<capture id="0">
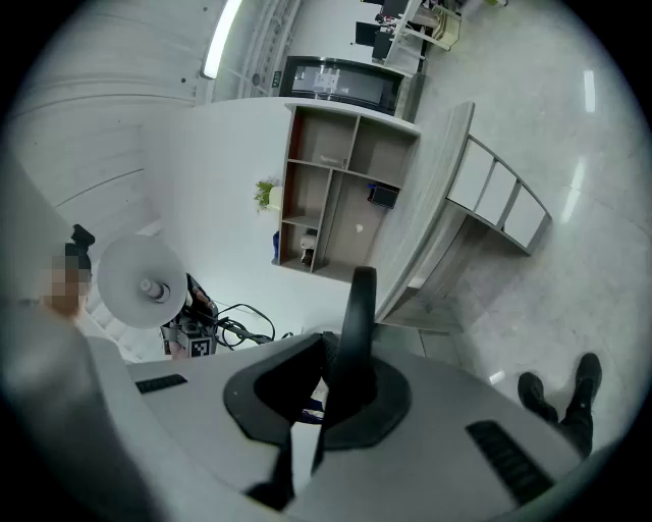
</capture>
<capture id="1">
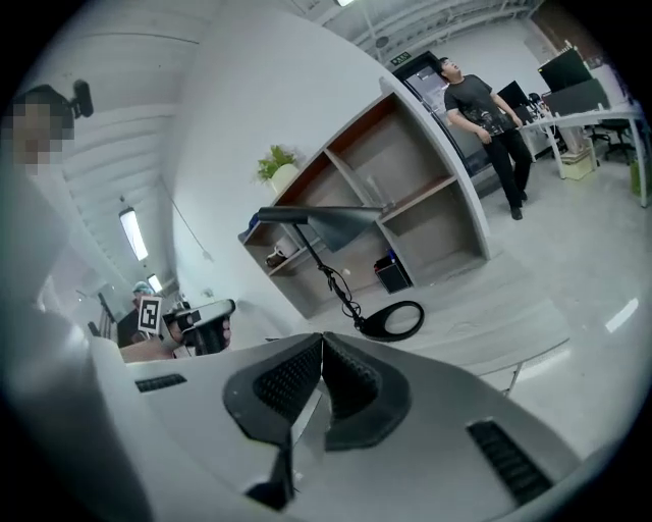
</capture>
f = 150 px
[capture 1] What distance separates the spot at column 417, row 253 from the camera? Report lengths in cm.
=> Its depth is about 55.5 cm.
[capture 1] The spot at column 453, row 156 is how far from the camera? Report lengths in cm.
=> Depth: 35.7 cm.
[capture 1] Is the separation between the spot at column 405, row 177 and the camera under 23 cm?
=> Nope
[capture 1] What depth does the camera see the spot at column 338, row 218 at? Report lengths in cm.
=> Maybe 32.7 cm.
